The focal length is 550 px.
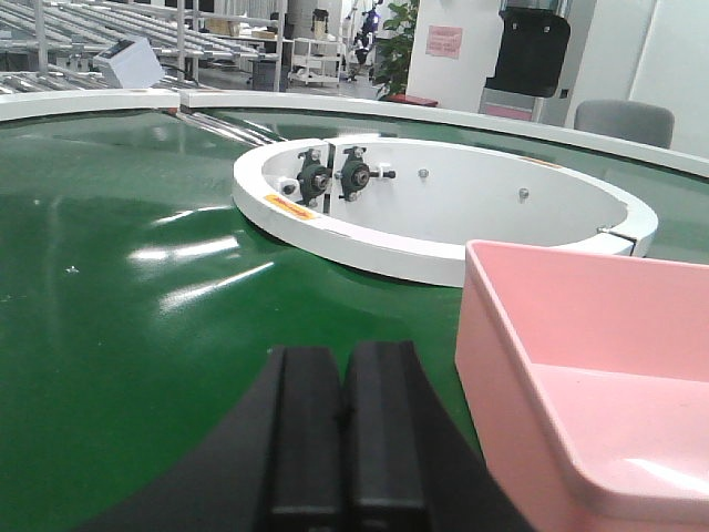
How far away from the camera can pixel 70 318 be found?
1.412 feet

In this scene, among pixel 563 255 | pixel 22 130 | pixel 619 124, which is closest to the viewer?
pixel 563 255

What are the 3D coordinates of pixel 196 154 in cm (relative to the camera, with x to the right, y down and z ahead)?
(-25.1, -14.9, 94.0)

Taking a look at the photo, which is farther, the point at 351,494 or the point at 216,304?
the point at 216,304

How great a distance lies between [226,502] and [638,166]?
1.453 meters

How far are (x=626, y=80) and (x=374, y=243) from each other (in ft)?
10.745

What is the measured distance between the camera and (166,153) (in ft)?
3.032

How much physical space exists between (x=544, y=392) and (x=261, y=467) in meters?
0.203

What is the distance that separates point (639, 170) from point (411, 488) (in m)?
1.387

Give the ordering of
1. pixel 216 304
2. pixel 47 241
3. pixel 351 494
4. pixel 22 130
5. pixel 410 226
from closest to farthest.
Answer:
1. pixel 351 494
2. pixel 216 304
3. pixel 47 241
4. pixel 22 130
5. pixel 410 226

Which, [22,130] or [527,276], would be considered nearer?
[527,276]

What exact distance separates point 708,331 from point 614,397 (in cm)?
9.6

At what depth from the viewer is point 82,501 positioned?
281mm

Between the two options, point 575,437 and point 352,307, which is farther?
point 352,307

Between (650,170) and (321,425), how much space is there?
1408 mm

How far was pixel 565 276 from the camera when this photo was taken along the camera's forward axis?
41.7 cm

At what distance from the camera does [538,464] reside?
0.819 feet

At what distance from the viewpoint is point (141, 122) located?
1.119 metres

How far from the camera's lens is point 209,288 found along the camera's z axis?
0.500m

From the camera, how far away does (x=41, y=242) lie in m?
0.552

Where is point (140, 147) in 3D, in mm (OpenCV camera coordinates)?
(-346, -160, 935)

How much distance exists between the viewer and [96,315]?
0.440m

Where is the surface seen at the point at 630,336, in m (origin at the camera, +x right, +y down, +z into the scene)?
(0.225, 0.074, 0.431)
